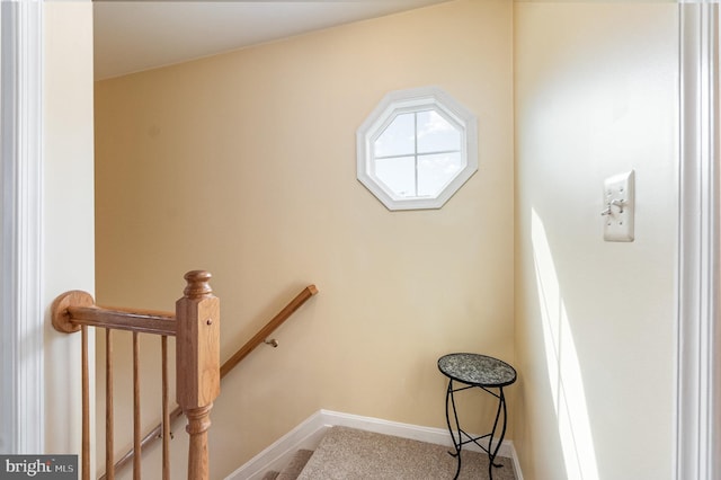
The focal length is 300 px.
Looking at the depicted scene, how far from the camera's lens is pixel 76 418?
103 centimetres

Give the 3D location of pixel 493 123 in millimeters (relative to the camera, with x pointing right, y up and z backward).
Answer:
(740, 646, -1683)

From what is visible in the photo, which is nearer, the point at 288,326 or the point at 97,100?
the point at 288,326

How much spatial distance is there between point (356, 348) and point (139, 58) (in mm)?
2665

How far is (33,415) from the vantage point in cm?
93

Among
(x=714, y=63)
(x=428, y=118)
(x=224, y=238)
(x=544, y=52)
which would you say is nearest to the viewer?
(x=714, y=63)

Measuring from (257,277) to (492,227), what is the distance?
156 centimetres

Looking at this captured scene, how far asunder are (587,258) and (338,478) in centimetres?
152

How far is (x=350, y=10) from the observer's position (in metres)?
1.80

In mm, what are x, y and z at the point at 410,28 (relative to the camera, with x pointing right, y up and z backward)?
(299, 1258, -1809)

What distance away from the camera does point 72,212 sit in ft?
3.43

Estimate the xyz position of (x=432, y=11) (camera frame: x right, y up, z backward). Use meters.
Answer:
(0.42, 1.33, -1.77)

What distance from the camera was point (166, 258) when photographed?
2412 millimetres

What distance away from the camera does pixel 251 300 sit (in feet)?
7.02

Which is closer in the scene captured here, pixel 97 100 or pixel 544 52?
pixel 544 52

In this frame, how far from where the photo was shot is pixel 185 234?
234 centimetres

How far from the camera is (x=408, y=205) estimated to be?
5.91ft

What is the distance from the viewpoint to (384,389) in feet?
5.98

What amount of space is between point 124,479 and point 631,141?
3654 mm

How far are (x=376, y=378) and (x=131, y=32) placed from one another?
2.73m

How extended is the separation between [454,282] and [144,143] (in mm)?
2614

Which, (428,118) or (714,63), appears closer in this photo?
(714,63)

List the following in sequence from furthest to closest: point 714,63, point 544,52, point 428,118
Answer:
1. point 428,118
2. point 544,52
3. point 714,63
